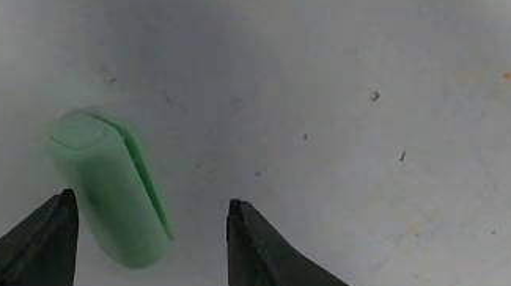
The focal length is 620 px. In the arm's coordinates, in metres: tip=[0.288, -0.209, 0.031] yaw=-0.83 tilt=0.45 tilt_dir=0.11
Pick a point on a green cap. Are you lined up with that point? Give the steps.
Green cap: at (109, 184)
Going straight down, the gripper lands at: (135, 167)
Gap right in the picture ~ -0.008 m
Gap up in the picture ~ -0.003 m
Picture right, in the arm's axes = (cos(yaw), sin(yaw)) = (cos(-0.83), sin(-0.83)) = (0.675, -0.738)
Picture up, in the arm's axes = (-sin(yaw), cos(yaw)) = (0.738, 0.675)
Move = gap right * picture right + gap up * picture up = -0.008 * (0.675, -0.738) + (-0.003) * (0.738, 0.675) = (-0.008, 0.004) m
Target = tip + move = (0.288, -0.209) + (-0.008, 0.004) = (0.280, -0.205) m
Length of the move = sqrt((-0.008)**2 + 0.004**2) = 0.009 m
Lined up (within 0.02 m)? 0.009 < 0.02, so yes
